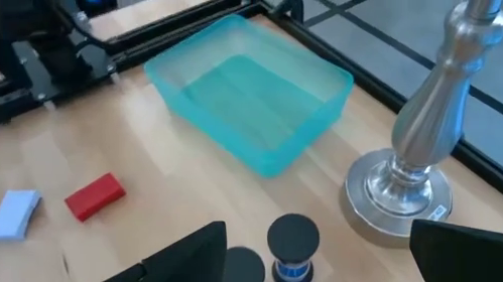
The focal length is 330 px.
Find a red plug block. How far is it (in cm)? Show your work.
Position in the image: (104, 191)
Endpoints: (87, 185), (102, 207)
Apparent span = √((102 - 87)² + (207 - 185)²) = 27 px
Actual span ≈ 3.5 cm
Depth = focal length · actual span / apparent span = 330 · 3.5 / 27 = 42.8 cm
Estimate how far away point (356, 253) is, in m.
0.385
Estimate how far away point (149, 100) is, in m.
0.525
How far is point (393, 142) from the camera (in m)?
0.320
